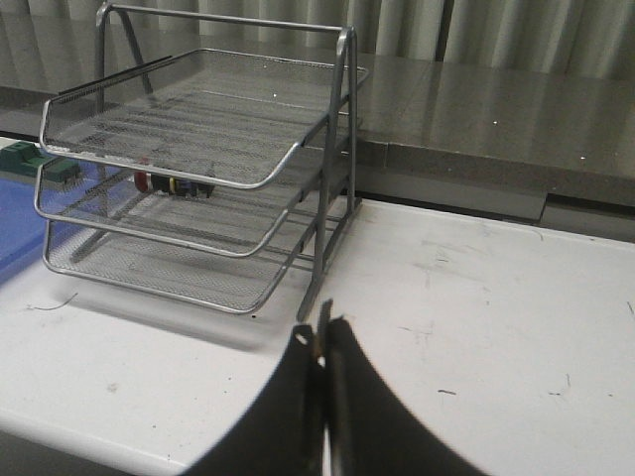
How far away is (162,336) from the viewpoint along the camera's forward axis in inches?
18.68

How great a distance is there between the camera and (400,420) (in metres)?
0.073

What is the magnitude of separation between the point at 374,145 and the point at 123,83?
0.337 metres

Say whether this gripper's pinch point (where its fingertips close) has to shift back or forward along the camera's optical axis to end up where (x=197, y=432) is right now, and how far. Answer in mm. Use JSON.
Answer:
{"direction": "forward", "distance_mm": 270}

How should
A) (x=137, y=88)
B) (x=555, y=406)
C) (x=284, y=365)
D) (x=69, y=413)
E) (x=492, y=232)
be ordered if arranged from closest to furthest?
1. (x=284, y=365)
2. (x=69, y=413)
3. (x=555, y=406)
4. (x=137, y=88)
5. (x=492, y=232)

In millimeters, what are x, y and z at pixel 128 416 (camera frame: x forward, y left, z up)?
(395, 149, -153)

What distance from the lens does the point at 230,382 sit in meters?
0.431

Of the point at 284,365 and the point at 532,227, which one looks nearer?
the point at 284,365

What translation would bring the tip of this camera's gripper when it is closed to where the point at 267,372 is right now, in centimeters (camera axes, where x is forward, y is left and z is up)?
(32.6, 4.6, -10.0)

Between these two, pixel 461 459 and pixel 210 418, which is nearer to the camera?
pixel 461 459

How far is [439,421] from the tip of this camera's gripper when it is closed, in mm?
333

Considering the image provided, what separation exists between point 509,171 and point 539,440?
373 mm

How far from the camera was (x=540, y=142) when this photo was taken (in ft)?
2.367

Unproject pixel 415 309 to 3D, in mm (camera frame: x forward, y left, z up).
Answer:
(529, -109, -90)

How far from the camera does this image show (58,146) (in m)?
0.470

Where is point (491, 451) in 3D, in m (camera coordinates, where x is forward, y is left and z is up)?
(0.385, -0.138, -0.176)

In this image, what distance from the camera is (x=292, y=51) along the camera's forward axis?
1166 mm

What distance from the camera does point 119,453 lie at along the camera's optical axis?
14.59 inches

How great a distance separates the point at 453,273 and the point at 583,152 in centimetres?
28.8

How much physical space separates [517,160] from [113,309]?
53.2 cm

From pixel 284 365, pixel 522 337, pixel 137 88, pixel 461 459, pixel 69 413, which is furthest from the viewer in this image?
pixel 137 88

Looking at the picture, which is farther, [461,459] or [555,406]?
[555,406]

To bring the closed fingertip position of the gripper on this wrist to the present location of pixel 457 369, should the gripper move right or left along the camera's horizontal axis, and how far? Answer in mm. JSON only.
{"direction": "right", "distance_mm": 130}

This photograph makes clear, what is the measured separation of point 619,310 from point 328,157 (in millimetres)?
365

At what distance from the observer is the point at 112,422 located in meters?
0.390

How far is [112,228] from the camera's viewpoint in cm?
45.5

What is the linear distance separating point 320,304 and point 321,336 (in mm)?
427
